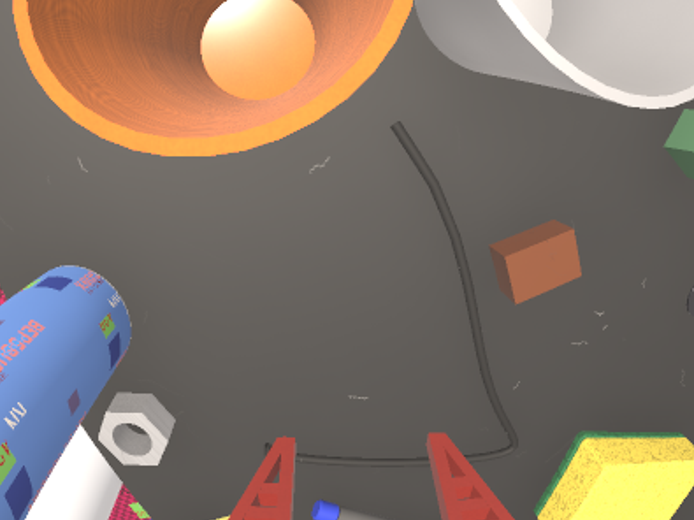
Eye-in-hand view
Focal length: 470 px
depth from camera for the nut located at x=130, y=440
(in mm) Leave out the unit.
203
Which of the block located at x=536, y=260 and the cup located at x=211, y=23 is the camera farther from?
block
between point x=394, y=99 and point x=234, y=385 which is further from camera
point x=234, y=385
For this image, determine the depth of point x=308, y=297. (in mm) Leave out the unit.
197
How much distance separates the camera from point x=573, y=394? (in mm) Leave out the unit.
229
